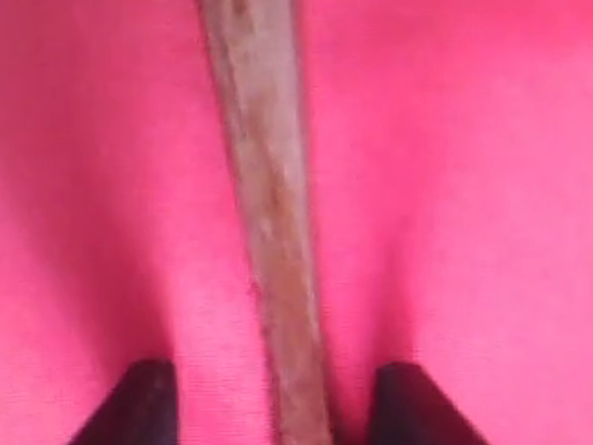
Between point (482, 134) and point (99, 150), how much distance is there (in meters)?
0.049

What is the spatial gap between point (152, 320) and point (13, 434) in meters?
0.024

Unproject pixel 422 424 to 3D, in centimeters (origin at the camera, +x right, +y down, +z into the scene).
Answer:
(1.4, 2.2, 10.1)

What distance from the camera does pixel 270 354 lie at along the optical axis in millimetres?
119

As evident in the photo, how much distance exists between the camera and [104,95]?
11.1cm

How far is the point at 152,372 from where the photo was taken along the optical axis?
112 mm

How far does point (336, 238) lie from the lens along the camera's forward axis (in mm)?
118

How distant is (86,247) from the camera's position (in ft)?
0.378

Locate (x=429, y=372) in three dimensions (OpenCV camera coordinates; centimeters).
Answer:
(1.8, 2.0, 12.4)

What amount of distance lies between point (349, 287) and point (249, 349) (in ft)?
0.051

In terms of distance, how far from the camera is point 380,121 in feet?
0.377

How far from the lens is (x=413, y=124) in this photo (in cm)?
11.5

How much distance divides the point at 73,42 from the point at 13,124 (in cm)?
1.3

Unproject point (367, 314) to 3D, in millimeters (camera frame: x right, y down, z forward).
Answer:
(9, 12, 121)

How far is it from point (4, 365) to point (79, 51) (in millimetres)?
42

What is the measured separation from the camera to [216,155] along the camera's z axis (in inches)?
4.49

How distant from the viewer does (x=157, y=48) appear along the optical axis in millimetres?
110
